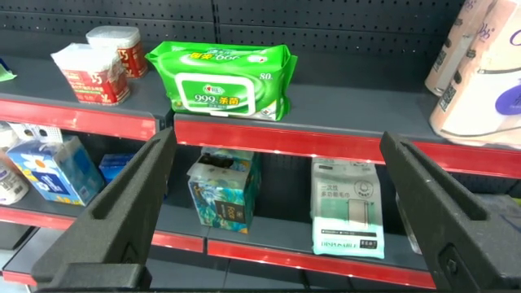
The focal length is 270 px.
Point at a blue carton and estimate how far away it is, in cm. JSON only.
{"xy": [53, 167], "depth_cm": 63.4}
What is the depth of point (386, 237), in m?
0.721
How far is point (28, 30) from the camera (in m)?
0.661
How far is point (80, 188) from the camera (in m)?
0.693
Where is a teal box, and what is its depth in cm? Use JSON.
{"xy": [224, 191], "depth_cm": 58.3}
